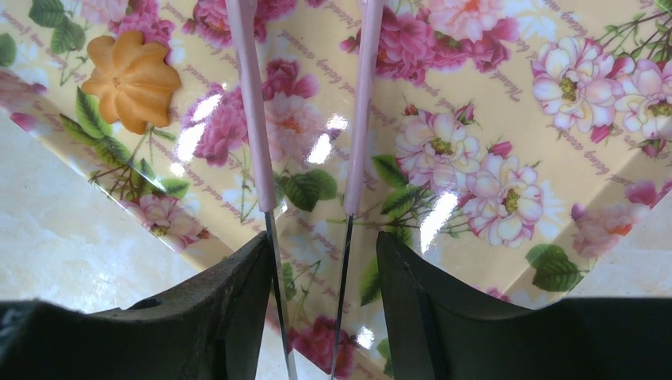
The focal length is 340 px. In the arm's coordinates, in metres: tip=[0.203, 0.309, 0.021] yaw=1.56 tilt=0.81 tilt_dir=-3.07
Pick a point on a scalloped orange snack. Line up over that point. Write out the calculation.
Scalloped orange snack: at (134, 82)
Spot straight below the gripper: (328, 236)
Offset right in the image ≈ -0.086 m
Offset up in the image ≈ 0.068 m
Image right, in the arm's axes = (cos(yaw), sin(yaw)) = (cos(1.56), sin(1.56)) = (0.011, 1.000)
Image up, in the arm's axes = (-sin(yaw), cos(yaw)) = (-1.000, 0.011)
Move = offset right * image right + offset up * image up = -0.086 * (0.011, 1.000) + 0.068 * (-1.000, 0.011) = (-0.069, -0.085) m
Goal = tip + move = (0.203, 0.309) + (-0.069, -0.085) = (0.134, 0.224) m
Length of the move = sqrt((-0.069)^2 + (-0.085)^2) = 0.109 m
Lined up before the move (within 0.02 m)? 0.109 >= 0.02, so no
